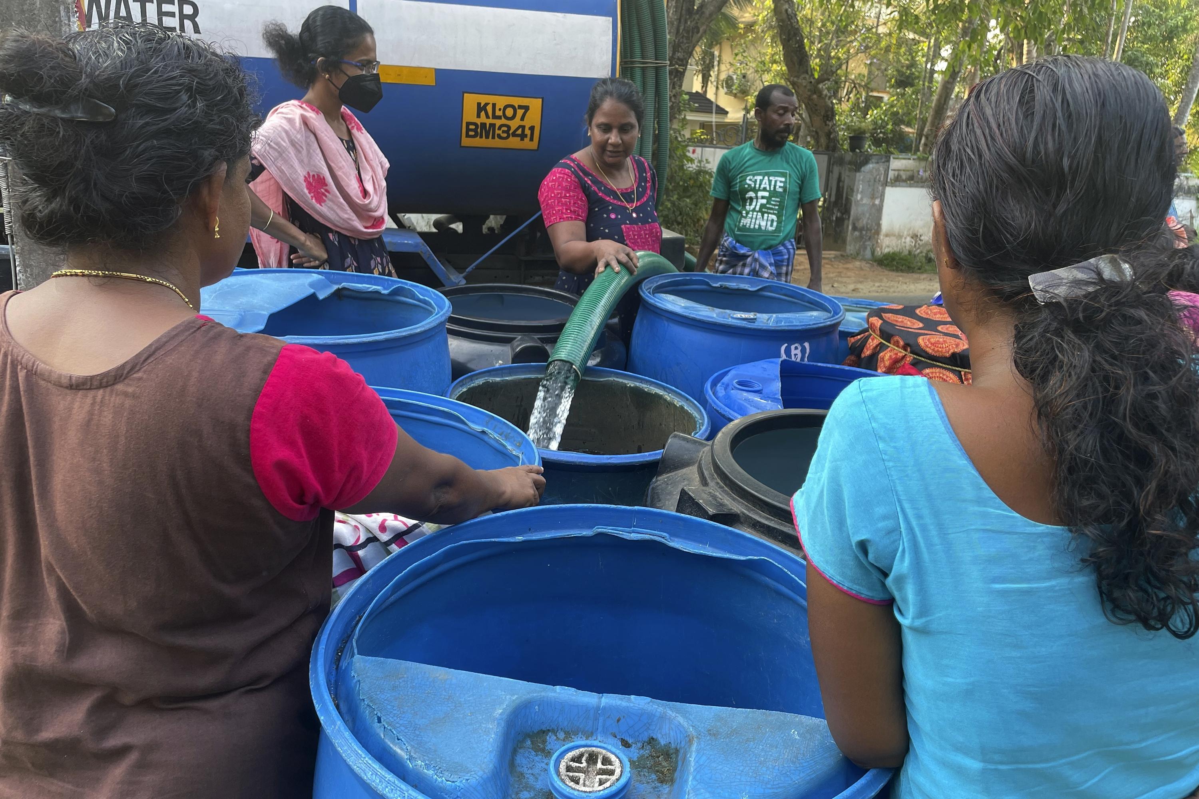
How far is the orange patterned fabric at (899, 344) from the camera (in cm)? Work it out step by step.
Opposite edges: (848, 340), (969, 357)
Physical span ~ 34.4 cm
Span in pixels = sqrt((969 - 848)**2 + (357 - 340)**2) = 122 px
Focal length ~ 840 px
Distance = focal length * physical span / span in pixels = 840 * 34.4 / 122 = 236.9 cm
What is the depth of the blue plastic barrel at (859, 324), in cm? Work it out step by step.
Opposite edges: (888, 303), (839, 363)
Physical span ~ 28.6 cm
Span in pixels = sqrt((888 - 839)**2 + (363 - 303)**2) = 77 px
Distance = focal length * physical span / span in pixels = 840 * 28.6 / 77 = 312.0 cm
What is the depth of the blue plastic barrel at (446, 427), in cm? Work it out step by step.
Opposite edges: (373, 388), (541, 462)
Physical span ~ 38.7 cm
Span in pixels = sqrt((541 - 373)**2 + (462 - 388)**2) = 184 px
Distance = focal length * physical span / span in pixels = 840 * 38.7 / 184 = 176.7 cm
